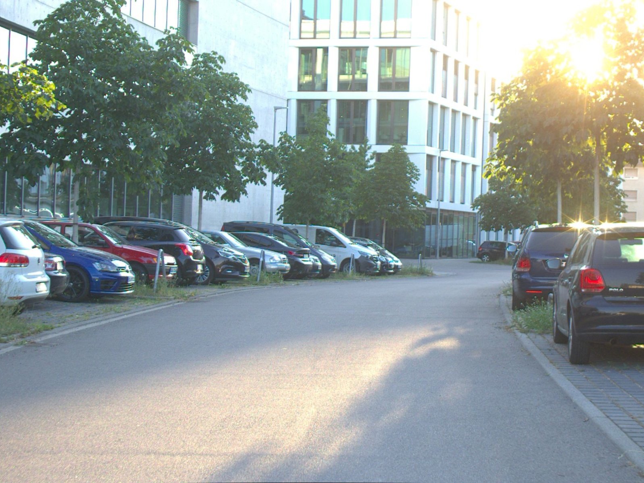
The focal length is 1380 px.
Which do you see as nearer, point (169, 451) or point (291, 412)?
point (169, 451)

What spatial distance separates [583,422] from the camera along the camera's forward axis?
406 inches

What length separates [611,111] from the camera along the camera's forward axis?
1821 centimetres

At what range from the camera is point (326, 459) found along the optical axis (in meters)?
8.67

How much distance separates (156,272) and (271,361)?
12670 mm

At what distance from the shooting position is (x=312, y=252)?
4227 cm

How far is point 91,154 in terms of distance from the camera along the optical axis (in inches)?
1075

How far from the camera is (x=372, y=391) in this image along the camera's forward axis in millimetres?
12083

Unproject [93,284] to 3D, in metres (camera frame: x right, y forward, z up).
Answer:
(-4.03, 24.24, -0.76)

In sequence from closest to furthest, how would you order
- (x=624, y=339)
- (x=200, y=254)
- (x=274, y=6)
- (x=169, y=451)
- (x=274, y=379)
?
(x=169, y=451) < (x=274, y=379) < (x=624, y=339) < (x=200, y=254) < (x=274, y=6)

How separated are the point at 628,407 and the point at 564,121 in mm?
8078

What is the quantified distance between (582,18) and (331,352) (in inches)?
246

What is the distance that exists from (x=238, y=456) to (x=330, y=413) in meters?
2.09

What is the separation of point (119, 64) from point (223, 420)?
17932mm

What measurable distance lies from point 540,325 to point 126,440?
1007cm

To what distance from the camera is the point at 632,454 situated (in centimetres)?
900

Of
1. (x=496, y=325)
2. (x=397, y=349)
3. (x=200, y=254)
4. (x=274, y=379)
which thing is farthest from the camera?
(x=200, y=254)

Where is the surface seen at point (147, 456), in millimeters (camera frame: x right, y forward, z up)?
(-1088, 8587, -1330)

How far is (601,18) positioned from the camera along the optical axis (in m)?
18.6

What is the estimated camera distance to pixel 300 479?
794 centimetres

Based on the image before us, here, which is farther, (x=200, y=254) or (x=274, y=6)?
(x=274, y=6)

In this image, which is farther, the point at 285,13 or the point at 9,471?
the point at 285,13

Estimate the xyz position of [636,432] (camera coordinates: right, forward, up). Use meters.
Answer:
(2.19, 9.68, -1.33)
